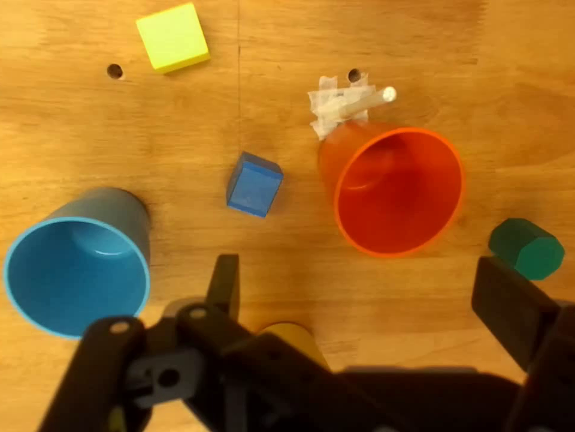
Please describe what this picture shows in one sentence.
The picture shows a wooden surface viewed from above, holding cups and small colored blocks, with parts of a black gripper visible along the lower edge.
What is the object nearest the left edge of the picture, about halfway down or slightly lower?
A blue cup
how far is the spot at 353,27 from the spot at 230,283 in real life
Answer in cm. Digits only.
22.5
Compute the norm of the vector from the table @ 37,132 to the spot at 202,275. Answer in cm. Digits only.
15.4
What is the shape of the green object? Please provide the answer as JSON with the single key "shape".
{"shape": "hexagonal prism"}
